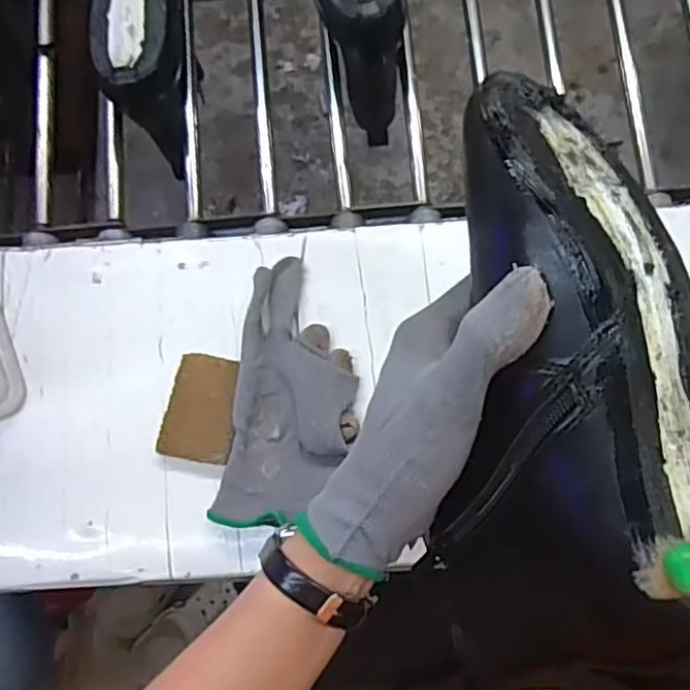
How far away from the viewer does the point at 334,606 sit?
0.27m

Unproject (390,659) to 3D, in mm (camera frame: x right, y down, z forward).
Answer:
(34, 223, 462)

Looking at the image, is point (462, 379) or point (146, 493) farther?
point (146, 493)

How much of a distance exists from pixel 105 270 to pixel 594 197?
35.5 centimetres

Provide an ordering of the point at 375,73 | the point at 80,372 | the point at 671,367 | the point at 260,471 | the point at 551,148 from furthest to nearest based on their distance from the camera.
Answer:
the point at 375,73, the point at 80,372, the point at 260,471, the point at 551,148, the point at 671,367

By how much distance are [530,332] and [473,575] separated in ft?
0.36

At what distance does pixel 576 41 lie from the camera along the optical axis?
0.76 metres

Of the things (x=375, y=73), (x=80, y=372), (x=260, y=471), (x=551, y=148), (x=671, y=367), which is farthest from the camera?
(x=375, y=73)

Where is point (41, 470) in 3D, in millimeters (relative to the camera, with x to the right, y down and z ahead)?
(-195, 86, 467)

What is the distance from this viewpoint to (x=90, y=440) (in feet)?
1.53

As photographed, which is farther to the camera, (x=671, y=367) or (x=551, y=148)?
(x=551, y=148)

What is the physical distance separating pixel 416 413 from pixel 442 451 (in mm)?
18

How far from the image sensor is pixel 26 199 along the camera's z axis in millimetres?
591

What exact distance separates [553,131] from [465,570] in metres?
0.19

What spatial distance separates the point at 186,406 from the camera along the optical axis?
0.46 m

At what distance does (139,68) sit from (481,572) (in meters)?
0.44

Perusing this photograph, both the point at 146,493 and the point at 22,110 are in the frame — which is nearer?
the point at 146,493

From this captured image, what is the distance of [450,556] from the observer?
28.9 centimetres

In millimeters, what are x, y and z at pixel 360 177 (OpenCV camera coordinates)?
(21, -165, 726)

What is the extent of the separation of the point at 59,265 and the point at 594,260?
0.39 m

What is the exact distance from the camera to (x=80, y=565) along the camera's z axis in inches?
17.55

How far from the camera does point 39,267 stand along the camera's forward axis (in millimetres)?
513

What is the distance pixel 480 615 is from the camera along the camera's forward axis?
11.00 inches
